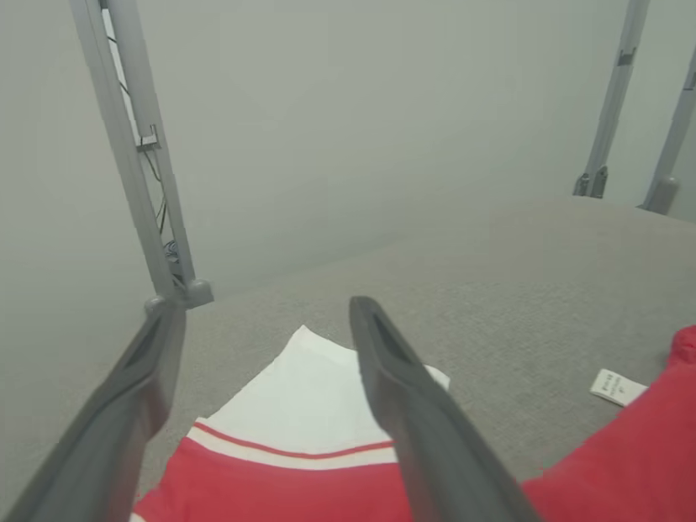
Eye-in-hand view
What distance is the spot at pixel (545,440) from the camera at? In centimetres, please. 25.6 cm
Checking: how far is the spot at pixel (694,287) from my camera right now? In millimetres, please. 407 mm
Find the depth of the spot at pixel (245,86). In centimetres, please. 58.6 cm
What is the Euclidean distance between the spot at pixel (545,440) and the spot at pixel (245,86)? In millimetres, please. 551 mm
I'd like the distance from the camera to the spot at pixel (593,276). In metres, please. 0.422 m
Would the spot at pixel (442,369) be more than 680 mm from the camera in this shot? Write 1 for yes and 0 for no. 0
